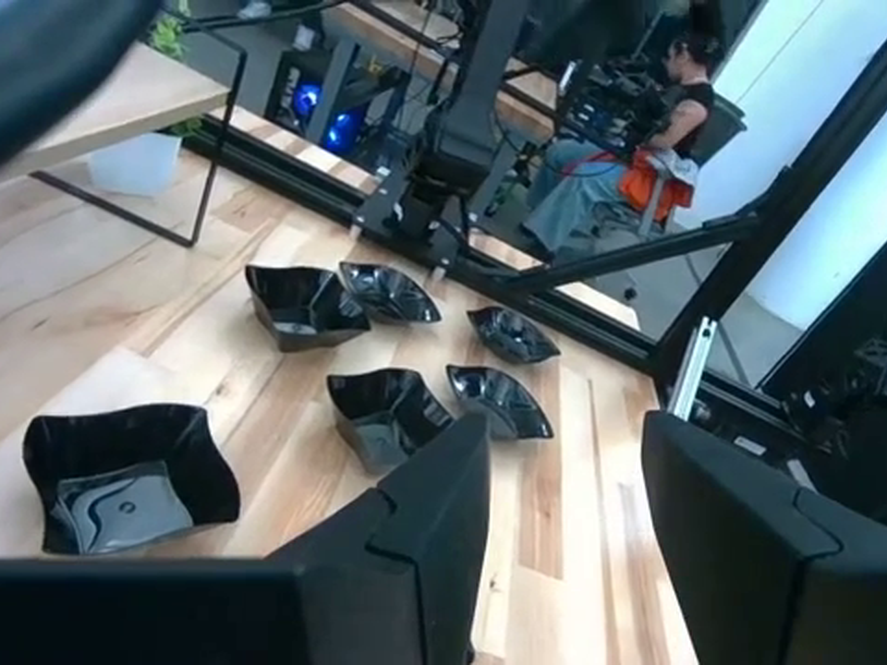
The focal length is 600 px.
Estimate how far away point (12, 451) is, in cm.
32.3
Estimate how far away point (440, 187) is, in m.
0.68
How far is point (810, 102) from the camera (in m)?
3.50
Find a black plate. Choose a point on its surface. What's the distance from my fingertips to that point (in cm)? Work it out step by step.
Where the fingertips would meet: at (571, 443), depth: about 11.0 cm
Black plate: at (128, 470), depth: about 33.4 cm
Ahead = object depth - fingertip depth = 33.4 - 11.0 = 22.4 cm
Right of the fingertips: about -22.8 cm
Down from the fingertips: about 5.5 cm
Total distance = sqrt(ahead^2 + right^2 + down^2) = sqrt(22.4^2 + (-22.8)^2 + 5.5^2) = 32.4 cm
